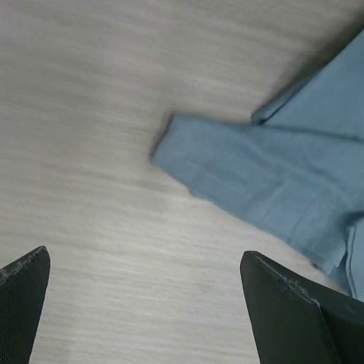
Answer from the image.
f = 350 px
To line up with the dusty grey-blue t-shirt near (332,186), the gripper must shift right.
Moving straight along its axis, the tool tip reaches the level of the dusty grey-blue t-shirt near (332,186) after 15 cm.
